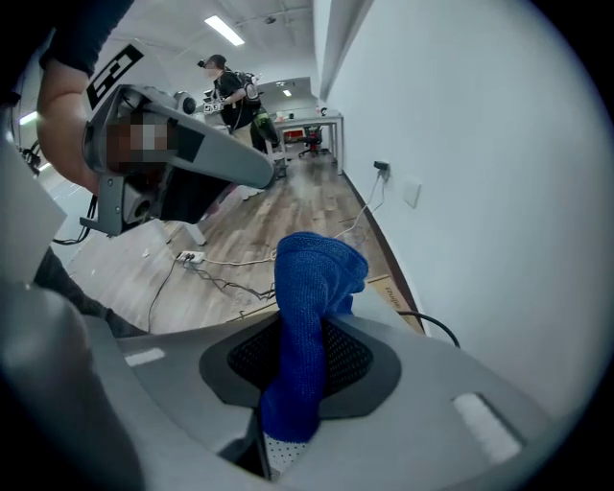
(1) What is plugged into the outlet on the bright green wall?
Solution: The wall is white, not green; a dark plug with a white cord is in it.
(2) Based on this photo, what's the distance between the point at column 345, row 110 and the cloth at column 304, row 317?
Solution: They're about 1804 mm apart.
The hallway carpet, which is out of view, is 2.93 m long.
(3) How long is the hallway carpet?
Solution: The hallway carpet is 2.93 m long.
(4) Taking 57 mm as the threshold, is the cloth at column 304, row 317 beyond it from the camera?
Solution: Yes
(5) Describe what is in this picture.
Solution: A grey gripper holds a blue knitted item in a white-walled room with a wood-look floor, with another handheld device on the left and a person in a cap standing in the background.
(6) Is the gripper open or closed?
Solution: The gripper is closed around a blue knitted item.
